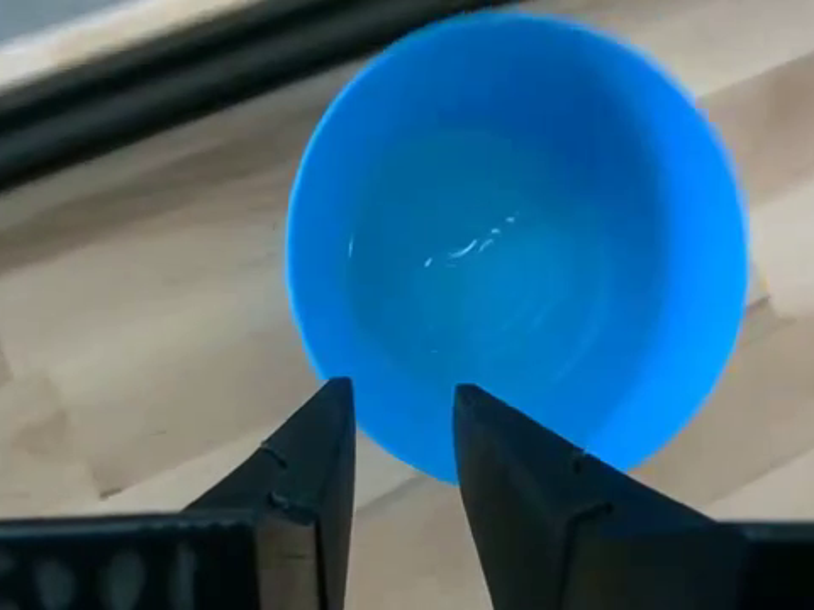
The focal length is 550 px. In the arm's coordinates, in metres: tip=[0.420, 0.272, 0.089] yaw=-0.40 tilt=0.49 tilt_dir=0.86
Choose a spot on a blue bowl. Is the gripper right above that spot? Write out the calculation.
Blue bowl: pixel (516, 256)
Where the gripper would land: (381, 399)
Error right in the picture ≈ 0.050 m
Error up in the picture ≈ 0.044 m
Picture right, in the arm's axes = (cos(yaw), sin(yaw)) = (cos(-0.40), sin(-0.40)) = (0.921, -0.389)
Picture up, in the arm's axes = (-sin(yaw), cos(yaw)) = (0.389, 0.921)
Move = error right · picture right + error up · picture up = 0.050 · (0.921, -0.389) + 0.044 · (0.389, 0.921) = (0.063, 0.021) m
Goal = tip + move = (0.420, 0.272) + (0.063, 0.021) = (0.483, 0.293) m
Length of the move = √(0.063² + 0.021²) = 0.066 m
Lined up (within 0.02 m)? 0.066 ≥ 0.02, so no
